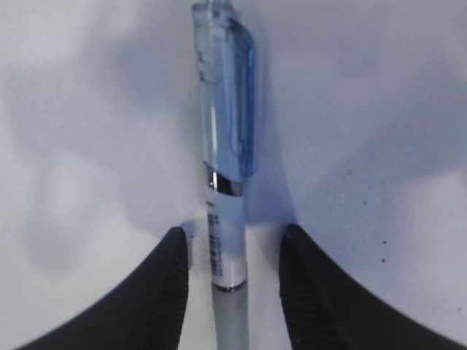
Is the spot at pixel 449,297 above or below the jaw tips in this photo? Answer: In the photo, the spot at pixel 449,297 is below the jaw tips.
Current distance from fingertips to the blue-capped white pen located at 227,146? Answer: About 0.036 m straight-line.
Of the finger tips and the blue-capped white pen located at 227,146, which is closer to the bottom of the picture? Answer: The finger tips are closer to the bottom edge than the blue-capped white pen located at 227,146.
